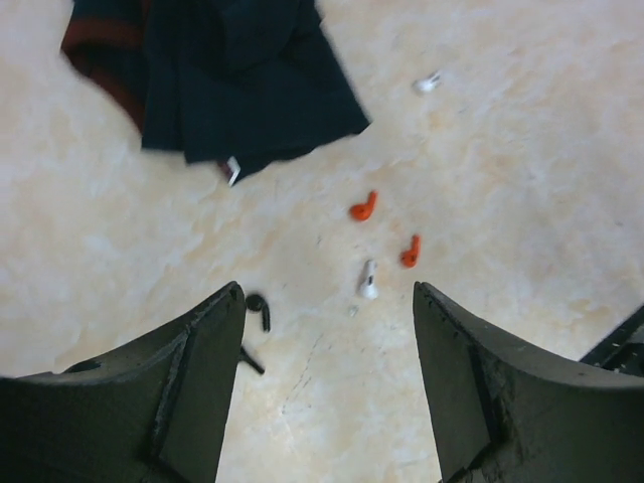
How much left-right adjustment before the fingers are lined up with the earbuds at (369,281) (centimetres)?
right by 3.4

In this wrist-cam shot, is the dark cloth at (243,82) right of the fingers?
no

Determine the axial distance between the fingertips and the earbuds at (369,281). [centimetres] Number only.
10.6

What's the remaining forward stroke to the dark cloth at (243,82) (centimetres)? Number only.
19.1

